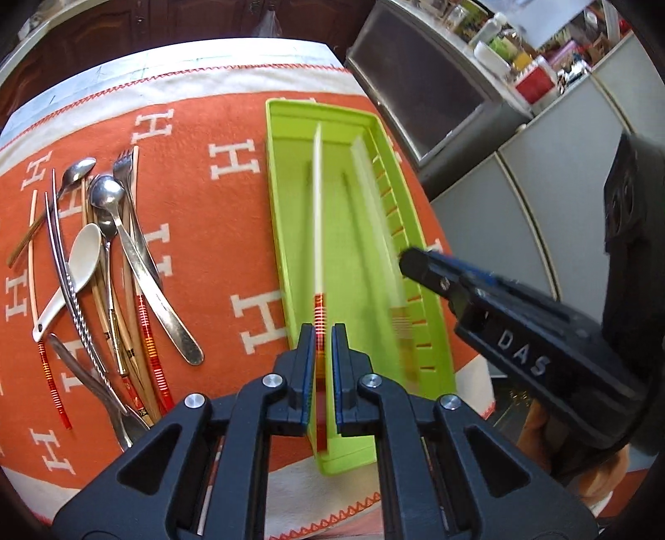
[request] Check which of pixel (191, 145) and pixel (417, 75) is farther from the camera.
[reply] pixel (417, 75)
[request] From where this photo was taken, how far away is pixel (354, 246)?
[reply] 226 millimetres
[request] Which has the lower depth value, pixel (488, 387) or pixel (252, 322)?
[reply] pixel (252, 322)
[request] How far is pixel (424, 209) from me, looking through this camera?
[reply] 277 millimetres
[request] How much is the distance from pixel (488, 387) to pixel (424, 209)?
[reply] 231 millimetres
